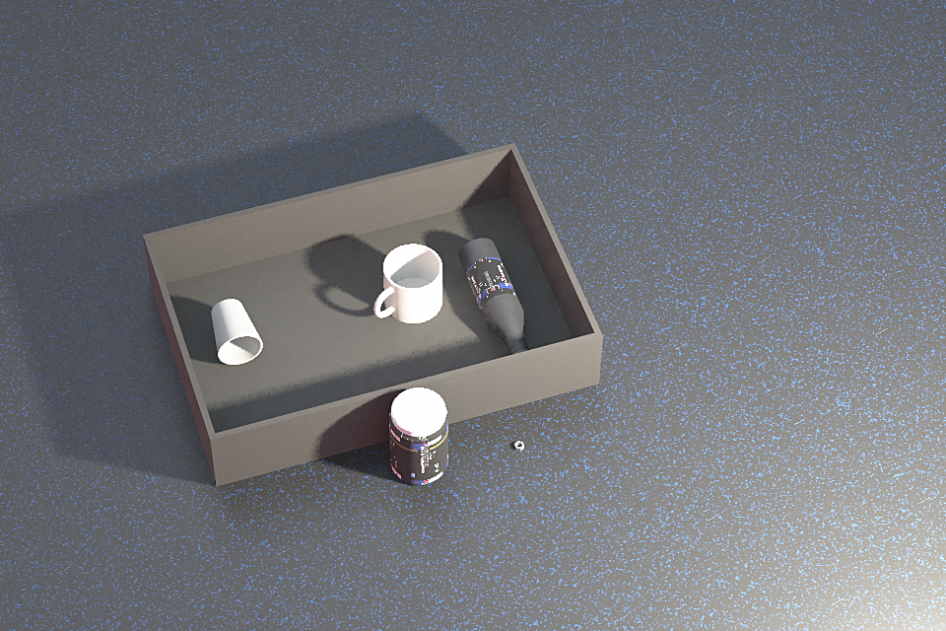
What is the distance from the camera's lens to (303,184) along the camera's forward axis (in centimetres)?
409.2

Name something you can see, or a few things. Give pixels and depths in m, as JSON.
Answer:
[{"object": "mug", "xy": [411, 284], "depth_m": 3.961}, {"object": "bottle", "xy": [494, 293], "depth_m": 3.881}]

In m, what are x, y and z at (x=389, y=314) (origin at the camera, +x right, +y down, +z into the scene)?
(-0.128, -0.002, 3.905)

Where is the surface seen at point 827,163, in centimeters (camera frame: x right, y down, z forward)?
(57.6, -24.8, 412.8)

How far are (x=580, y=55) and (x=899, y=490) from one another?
0.980 meters

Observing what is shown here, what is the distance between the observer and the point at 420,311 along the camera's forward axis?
12.784 feet

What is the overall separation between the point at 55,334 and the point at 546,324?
0.755m

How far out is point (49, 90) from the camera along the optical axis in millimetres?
4213

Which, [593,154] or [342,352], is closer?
[342,352]

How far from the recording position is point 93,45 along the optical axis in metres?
4.275

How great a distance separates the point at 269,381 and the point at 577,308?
0.480 m

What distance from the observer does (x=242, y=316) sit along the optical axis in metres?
3.850

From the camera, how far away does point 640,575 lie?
3.649 metres

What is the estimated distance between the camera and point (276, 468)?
3751 mm

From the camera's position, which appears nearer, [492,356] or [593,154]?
[492,356]

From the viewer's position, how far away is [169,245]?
12.787 ft

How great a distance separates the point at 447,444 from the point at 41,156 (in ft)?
2.950

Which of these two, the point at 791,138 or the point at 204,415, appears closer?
the point at 204,415
